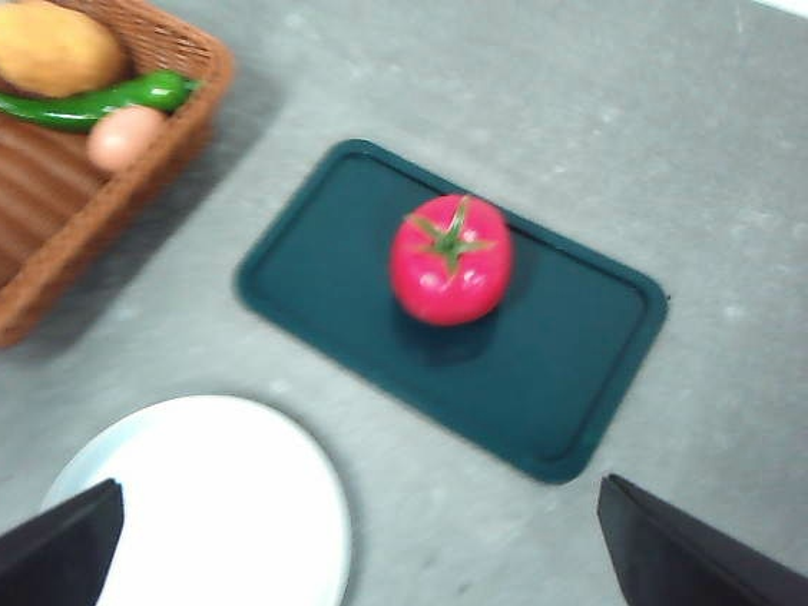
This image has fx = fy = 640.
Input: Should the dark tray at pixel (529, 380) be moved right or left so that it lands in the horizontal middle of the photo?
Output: Left.
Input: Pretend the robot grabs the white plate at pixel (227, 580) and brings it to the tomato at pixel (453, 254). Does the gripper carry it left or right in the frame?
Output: Right.
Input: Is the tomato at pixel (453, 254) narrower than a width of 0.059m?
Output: No.
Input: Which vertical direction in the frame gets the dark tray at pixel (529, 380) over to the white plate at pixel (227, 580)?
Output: Down.
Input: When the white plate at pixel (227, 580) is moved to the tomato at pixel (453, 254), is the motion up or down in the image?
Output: Up.
